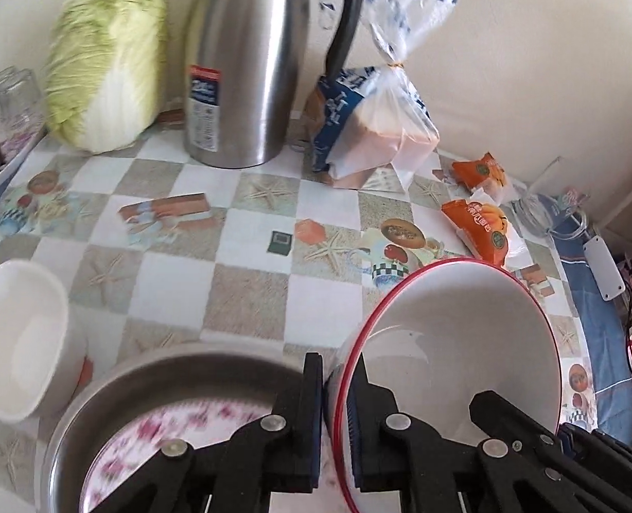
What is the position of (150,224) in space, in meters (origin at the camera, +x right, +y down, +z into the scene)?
(-0.158, -0.033, 0.272)

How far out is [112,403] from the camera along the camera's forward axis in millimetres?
139

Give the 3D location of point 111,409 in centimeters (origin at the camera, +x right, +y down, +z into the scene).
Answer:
(-11.9, 8.4, 13.8)

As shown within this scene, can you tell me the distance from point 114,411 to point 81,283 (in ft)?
0.467

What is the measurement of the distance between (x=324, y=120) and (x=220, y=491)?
0.316m

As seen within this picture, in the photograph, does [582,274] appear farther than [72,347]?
Yes

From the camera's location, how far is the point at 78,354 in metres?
0.177

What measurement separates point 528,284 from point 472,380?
0.288 metres

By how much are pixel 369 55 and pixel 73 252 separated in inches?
13.57

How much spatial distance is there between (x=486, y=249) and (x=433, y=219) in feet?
0.246

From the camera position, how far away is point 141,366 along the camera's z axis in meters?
0.152

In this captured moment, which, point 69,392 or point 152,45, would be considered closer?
point 69,392

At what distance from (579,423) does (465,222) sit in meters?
0.304

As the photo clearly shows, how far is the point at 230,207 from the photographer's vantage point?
0.303 m

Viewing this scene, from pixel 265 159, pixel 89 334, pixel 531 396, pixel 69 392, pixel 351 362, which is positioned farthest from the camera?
pixel 265 159

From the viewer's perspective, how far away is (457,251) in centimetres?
34.5

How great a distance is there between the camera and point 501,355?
13.0cm

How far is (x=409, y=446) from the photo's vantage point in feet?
0.211

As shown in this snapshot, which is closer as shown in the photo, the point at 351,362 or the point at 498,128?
the point at 351,362

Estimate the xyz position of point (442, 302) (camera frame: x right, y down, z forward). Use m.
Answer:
(0.057, 0.020, 0.132)

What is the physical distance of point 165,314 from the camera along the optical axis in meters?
0.232

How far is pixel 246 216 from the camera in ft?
0.985

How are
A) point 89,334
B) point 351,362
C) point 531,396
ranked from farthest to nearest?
point 89,334 > point 531,396 > point 351,362
